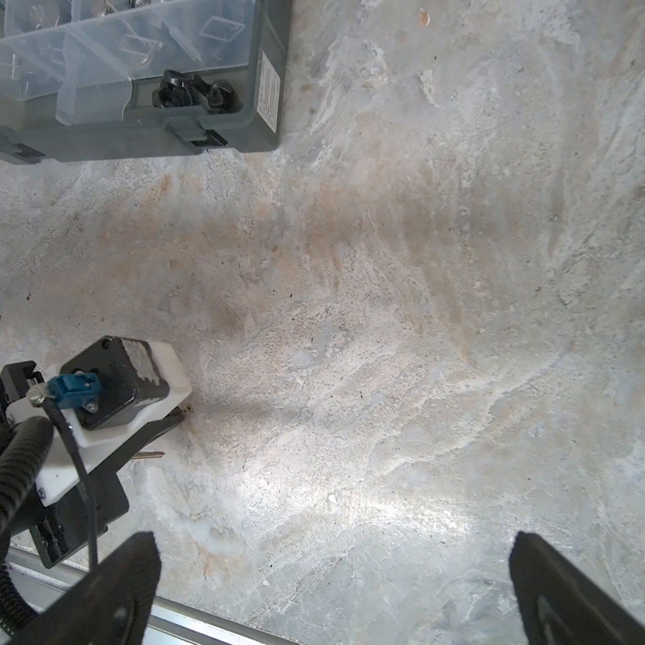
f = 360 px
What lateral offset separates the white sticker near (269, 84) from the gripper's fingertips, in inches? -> left 1.5 in
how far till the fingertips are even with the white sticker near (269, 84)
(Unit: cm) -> 22.3 cm
